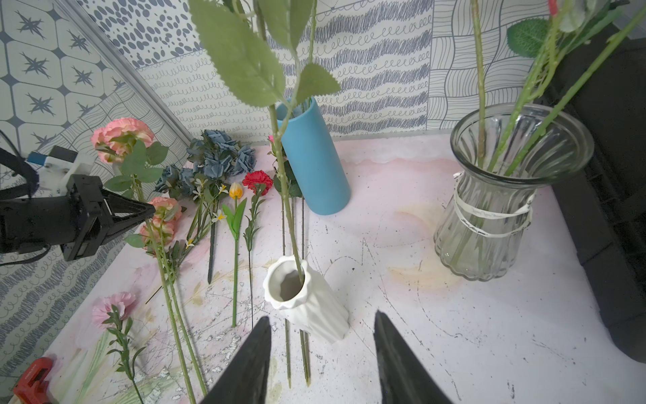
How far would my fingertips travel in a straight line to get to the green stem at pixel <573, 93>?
26.6 cm
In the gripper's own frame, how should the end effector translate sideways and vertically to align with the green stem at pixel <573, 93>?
21.1 cm to the right / 7.6 cm up
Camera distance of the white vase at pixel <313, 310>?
23.5 cm
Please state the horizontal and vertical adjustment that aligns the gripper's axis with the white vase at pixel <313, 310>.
0.8 cm to the left / 11.5 cm down
